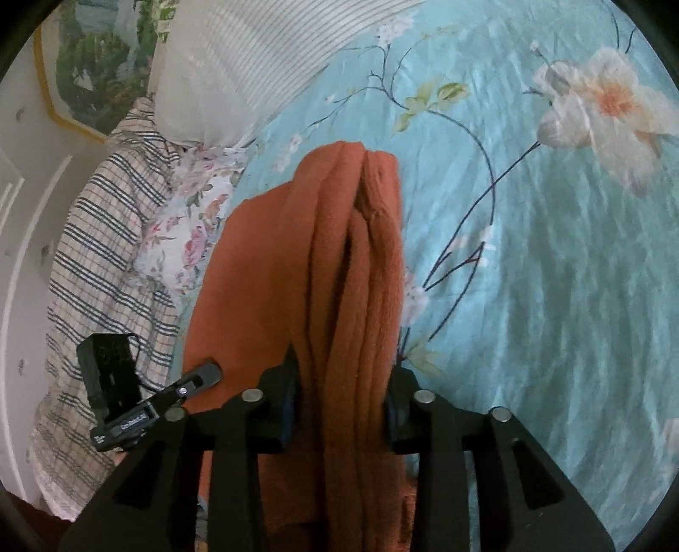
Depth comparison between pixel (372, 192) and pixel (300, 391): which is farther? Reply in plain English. It would be pixel (372, 192).
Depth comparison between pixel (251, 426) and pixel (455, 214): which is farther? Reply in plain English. It would be pixel (455, 214).
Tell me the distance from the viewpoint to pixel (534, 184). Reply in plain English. Roughly 9.6 centimetres from the viewpoint.
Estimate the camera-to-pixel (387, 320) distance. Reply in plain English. It's 9.3 centimetres away.
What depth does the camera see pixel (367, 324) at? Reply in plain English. The depth is 9.3 centimetres.
